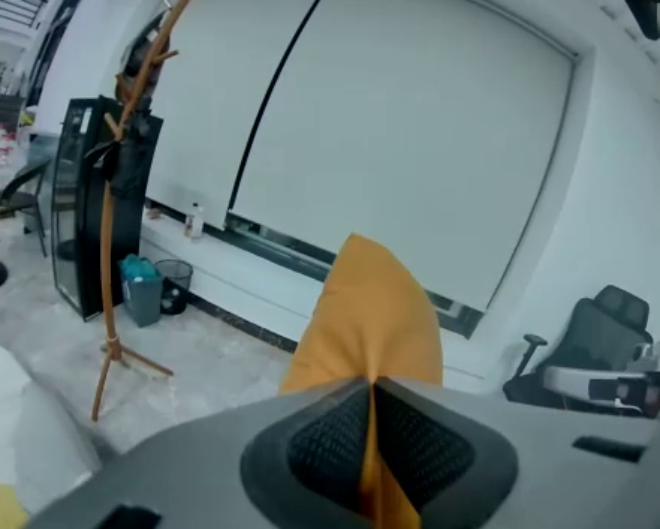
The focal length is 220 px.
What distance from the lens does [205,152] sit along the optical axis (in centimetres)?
132.3

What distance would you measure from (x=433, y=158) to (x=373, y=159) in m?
0.327

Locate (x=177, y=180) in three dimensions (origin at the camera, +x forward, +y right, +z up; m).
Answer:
(1.408, -1.072, 0.572)

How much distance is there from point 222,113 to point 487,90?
1601 mm

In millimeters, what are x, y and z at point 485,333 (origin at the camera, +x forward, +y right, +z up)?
(1142, 935, -428)

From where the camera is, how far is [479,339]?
1184mm

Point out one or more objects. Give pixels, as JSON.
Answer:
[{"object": "orange fabric", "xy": [365, 316]}]

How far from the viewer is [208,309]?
53.22 inches

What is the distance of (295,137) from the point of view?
119.8 centimetres

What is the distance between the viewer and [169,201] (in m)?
1.453

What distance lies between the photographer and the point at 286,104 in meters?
1.164

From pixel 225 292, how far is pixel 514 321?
1650 mm

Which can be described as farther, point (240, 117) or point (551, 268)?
point (240, 117)

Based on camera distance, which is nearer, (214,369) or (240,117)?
(214,369)

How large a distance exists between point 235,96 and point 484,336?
2.151 meters

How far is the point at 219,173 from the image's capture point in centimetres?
133.6

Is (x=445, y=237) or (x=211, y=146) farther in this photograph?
(x=211, y=146)

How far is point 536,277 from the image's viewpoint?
895 mm
